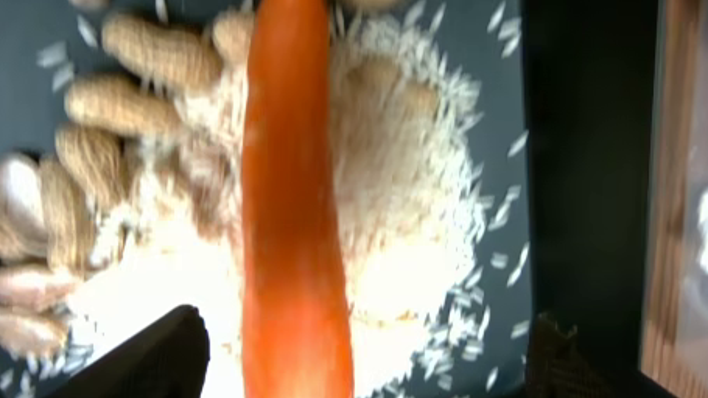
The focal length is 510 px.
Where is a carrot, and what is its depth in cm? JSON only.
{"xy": [296, 313], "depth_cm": 11.0}
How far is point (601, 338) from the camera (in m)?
0.156
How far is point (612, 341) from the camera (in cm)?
15.3
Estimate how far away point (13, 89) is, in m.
0.117
